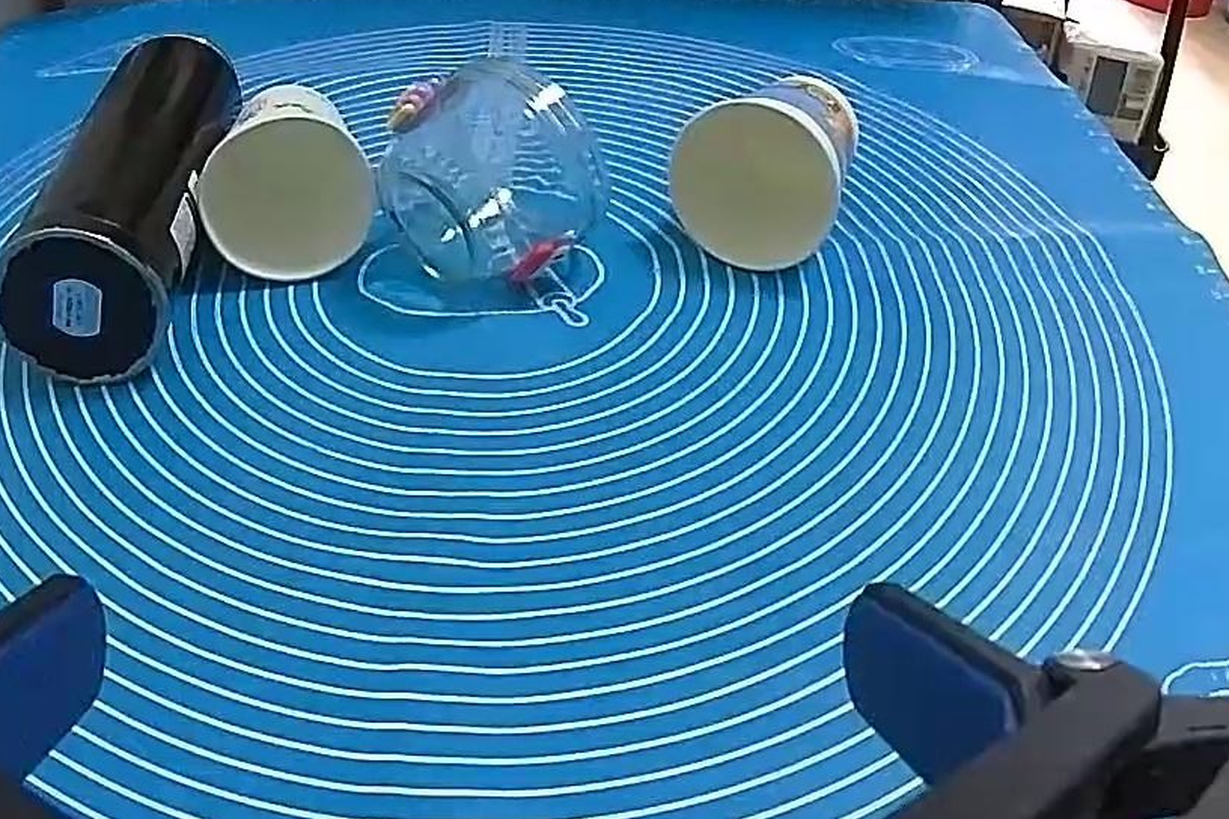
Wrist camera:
### In the real world, how wide is the paper cup at (289, 191)? Use a full sentence.
The estimated width of the paper cup at (289, 191) is 0.068 meters.

### What's the distance between the paper cup at (289, 191) and the black tumbler at (88, 273)? Use a full sentence.
From the paper cup at (289, 191) to the black tumbler at (88, 273) it is 0.093 meters.

### depth of the paper cup at (289, 191)
Use a full sentence.
Seen from the camera, the paper cup at (289, 191) lies at a depth of 0.435 meters.

